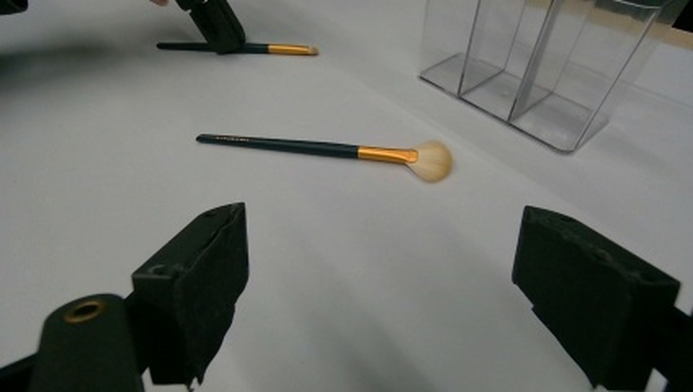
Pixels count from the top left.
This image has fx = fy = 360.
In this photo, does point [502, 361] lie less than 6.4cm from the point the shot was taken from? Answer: No
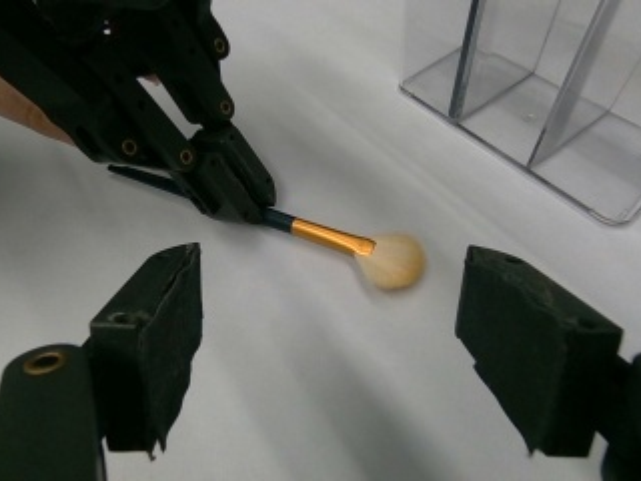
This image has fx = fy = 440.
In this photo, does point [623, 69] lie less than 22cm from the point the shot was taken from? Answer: Yes
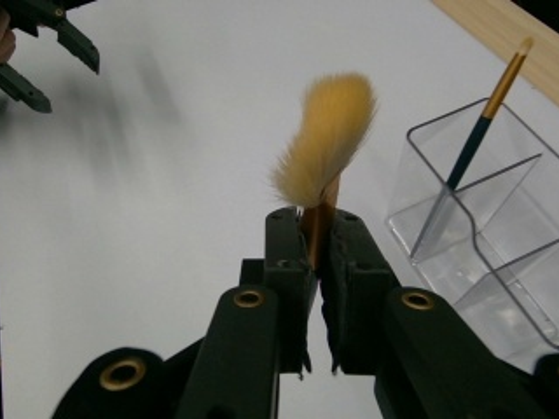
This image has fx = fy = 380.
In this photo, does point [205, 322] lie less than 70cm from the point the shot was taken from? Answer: Yes
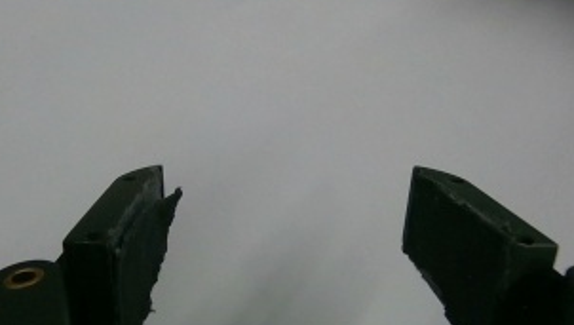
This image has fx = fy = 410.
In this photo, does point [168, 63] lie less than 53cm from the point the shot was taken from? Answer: Yes
